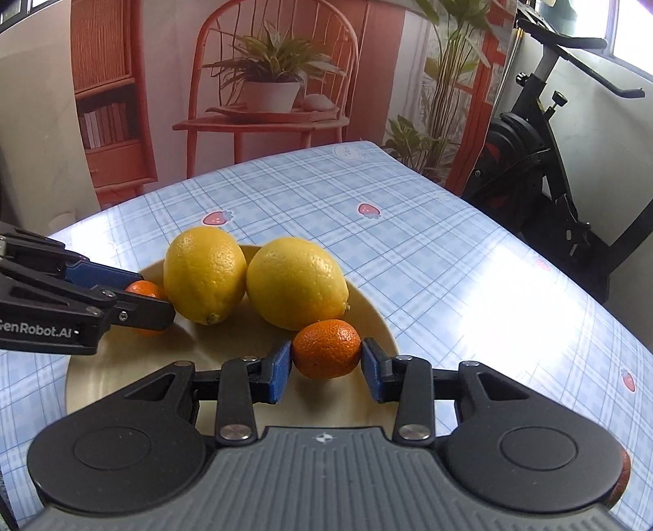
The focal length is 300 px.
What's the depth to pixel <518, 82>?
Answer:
748 millimeters.
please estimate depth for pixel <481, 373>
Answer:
80 millimeters.
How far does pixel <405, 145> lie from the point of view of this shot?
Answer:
850 millimeters.
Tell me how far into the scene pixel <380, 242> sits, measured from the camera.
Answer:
287 millimeters.
